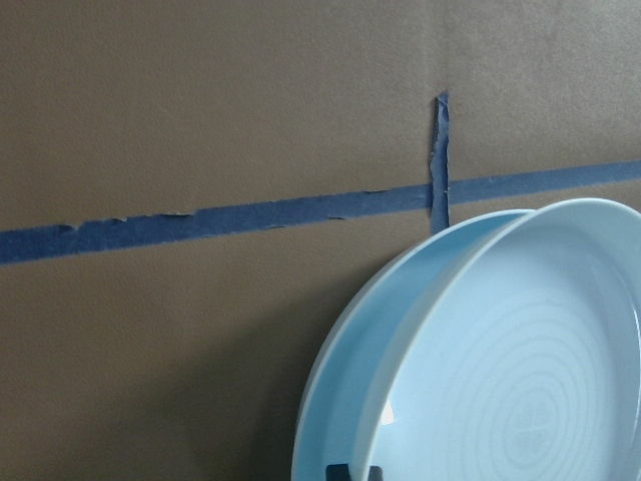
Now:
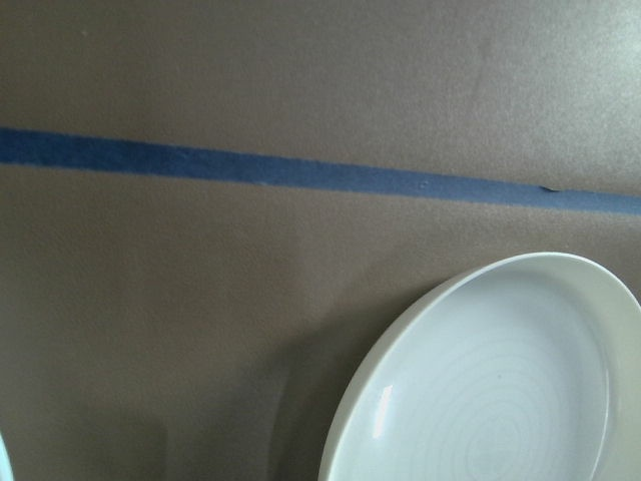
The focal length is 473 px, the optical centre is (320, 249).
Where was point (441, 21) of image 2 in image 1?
out of view
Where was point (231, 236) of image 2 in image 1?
out of view
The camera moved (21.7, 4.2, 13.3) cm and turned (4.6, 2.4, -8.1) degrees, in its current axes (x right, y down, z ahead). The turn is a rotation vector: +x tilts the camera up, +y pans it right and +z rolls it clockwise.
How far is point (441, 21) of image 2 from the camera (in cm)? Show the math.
Same point in image 1: out of view, so can't triangulate
Depth by eye ≈ 17.2 cm
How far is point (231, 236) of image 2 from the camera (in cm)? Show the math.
Same point in image 1: out of view, so can't triangulate
Depth by eye ≈ 15.0 cm
